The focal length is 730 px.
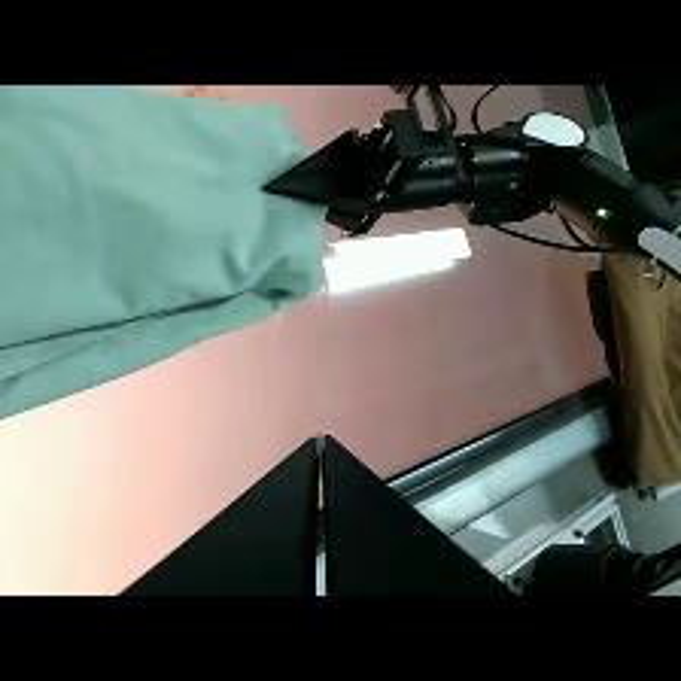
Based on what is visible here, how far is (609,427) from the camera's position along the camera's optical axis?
0.918 m

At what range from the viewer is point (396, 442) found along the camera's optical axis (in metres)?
0.679

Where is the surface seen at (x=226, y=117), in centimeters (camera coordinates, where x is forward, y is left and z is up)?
(58.8, 7.3, 19.0)

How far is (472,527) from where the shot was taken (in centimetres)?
70.6

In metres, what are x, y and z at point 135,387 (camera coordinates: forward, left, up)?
(0.511, 0.128, -0.025)

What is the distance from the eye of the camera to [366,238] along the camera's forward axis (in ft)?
2.299

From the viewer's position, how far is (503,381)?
2.628 ft

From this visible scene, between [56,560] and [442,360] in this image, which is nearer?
[56,560]

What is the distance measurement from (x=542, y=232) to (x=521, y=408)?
0.805 feet

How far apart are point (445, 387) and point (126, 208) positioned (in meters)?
0.376

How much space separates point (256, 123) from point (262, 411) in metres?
0.241

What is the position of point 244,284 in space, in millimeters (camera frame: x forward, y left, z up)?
(558, 56, 52)

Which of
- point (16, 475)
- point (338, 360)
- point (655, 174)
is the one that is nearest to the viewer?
point (16, 475)

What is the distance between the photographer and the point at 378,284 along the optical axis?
70.0 centimetres

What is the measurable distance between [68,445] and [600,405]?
26.87 inches

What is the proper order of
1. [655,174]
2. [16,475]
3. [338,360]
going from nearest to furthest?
[16,475]
[338,360]
[655,174]

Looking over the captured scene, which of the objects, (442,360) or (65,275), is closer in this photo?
(65,275)

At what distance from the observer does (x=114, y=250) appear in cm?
48.9

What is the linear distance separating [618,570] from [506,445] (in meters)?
0.169

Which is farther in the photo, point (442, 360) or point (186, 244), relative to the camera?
point (442, 360)

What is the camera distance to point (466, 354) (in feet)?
2.518

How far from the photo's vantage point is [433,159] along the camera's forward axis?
0.496m

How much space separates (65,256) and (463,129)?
540 mm
